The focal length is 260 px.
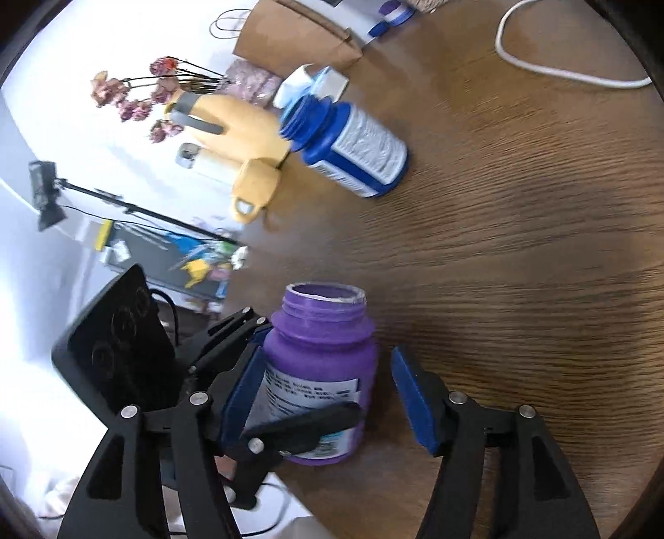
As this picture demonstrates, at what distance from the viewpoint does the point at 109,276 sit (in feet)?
6.748

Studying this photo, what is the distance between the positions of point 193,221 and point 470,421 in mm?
2118

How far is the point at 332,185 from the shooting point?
291 millimetres

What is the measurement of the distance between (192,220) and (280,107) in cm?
165.2

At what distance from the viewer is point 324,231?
27.4 cm

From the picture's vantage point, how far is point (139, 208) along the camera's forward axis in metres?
0.793

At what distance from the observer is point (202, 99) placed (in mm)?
389

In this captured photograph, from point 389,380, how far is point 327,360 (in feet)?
0.198

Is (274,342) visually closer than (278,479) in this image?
Yes

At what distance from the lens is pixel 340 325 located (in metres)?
0.118

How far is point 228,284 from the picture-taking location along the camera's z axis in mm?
590

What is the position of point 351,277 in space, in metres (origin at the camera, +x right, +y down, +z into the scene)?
(0.019, -0.003, 0.213)

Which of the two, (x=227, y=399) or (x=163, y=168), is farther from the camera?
(x=163, y=168)

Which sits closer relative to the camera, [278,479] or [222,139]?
[278,479]

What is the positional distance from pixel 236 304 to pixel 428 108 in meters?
0.456

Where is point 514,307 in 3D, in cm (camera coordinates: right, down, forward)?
(9.0, 1.3, 10.0)

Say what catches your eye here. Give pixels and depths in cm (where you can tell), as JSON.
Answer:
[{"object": "yellow jug", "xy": [241, 123], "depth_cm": 43.8}, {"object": "yellow mug", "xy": [252, 190], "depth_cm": 47.9}, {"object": "purple bottle", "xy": [319, 353], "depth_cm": 11.5}, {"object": "paper bag", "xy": [299, 32]}]

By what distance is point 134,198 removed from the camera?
1.458 m
